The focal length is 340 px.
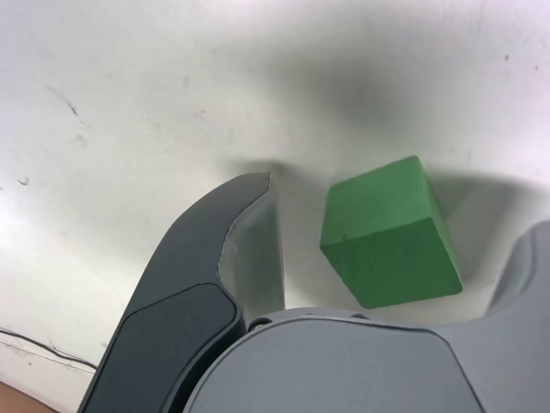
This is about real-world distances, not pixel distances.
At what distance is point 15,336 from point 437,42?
0.474m

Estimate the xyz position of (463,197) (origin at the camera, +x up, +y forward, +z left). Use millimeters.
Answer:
(4, 142, -82)

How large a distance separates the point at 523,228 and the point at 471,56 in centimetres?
8.2

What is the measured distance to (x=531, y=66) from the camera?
10.8cm

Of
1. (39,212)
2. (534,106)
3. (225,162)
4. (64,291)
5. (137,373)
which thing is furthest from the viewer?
(64,291)

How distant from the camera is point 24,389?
512 mm

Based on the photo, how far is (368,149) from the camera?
0.453ft

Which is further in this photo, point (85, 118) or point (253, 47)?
point (85, 118)

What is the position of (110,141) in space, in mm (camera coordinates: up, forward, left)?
(32, 166, 80)

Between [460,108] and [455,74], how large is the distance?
0.013m

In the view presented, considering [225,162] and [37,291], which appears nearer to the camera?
[225,162]

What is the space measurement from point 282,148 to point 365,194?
0.041m

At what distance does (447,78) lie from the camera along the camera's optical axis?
115 mm

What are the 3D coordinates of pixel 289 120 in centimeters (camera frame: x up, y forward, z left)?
(3.5, 13.8, -0.7)

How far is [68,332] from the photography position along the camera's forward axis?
331 mm

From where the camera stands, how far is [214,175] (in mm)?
164

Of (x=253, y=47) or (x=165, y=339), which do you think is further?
(x=253, y=47)

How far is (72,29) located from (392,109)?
5.14 inches

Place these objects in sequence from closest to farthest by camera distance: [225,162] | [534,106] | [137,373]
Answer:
1. [137,373]
2. [534,106]
3. [225,162]

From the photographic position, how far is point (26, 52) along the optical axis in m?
0.145

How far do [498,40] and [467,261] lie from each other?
10.1cm

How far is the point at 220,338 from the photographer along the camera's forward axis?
0.211ft

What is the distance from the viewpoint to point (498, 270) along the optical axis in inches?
6.39
